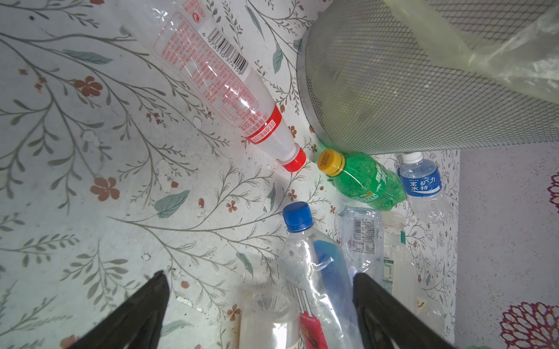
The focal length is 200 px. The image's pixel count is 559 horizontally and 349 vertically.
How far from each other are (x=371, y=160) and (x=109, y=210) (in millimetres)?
290

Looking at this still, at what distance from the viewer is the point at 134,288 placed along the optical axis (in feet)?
0.521

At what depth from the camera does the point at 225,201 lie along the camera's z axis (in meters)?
0.203

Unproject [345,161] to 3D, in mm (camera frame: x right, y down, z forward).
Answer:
(103, -13, 254)

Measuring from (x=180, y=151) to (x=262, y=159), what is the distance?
0.294ft

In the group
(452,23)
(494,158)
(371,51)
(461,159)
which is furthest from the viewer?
(461,159)

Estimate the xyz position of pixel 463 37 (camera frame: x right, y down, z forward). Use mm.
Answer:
(126, -81, 125)

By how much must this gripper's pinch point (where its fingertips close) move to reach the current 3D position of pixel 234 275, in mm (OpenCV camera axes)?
(-33, 50, 110)

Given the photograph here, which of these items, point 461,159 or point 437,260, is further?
point 461,159

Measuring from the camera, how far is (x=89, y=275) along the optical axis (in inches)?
5.72

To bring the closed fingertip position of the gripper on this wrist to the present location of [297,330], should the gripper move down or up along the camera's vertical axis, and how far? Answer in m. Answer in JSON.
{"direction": "down", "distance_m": 0.090}

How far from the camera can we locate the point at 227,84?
153mm

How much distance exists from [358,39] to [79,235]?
289 millimetres

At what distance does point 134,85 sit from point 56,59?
1.91 inches

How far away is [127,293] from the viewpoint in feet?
0.513

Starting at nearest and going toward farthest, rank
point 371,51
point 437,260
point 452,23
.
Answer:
point 452,23 < point 371,51 < point 437,260

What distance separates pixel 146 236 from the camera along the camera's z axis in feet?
0.543

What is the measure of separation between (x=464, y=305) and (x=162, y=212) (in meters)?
0.854

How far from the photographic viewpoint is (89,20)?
153 mm

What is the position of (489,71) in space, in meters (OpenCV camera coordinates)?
(0.136, -0.057, 0.118)

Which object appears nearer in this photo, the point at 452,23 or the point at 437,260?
the point at 452,23

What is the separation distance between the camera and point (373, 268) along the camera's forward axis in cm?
25.8

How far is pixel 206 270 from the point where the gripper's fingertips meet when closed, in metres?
0.118

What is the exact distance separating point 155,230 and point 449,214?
0.726 meters

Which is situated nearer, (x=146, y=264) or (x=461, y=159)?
(x=146, y=264)

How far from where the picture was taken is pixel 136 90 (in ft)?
0.549

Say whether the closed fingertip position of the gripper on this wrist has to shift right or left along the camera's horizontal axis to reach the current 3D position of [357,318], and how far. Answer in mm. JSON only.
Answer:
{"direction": "right", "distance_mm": 45}
